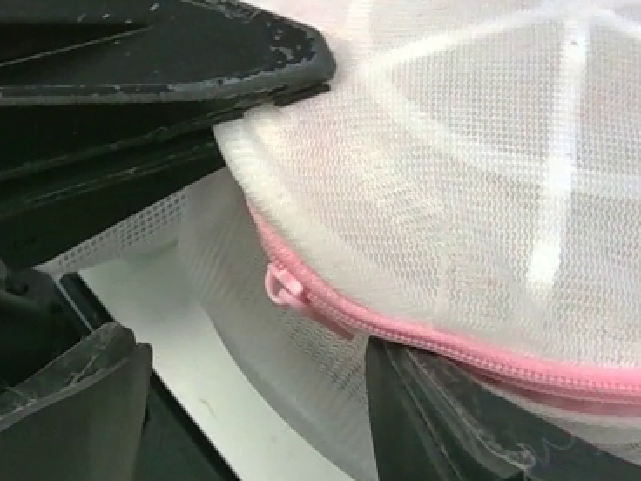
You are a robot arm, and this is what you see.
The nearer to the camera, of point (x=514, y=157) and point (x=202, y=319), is point (x=514, y=157).
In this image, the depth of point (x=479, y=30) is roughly 151 millimetres.
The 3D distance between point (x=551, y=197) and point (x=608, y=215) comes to 10 millimetres.
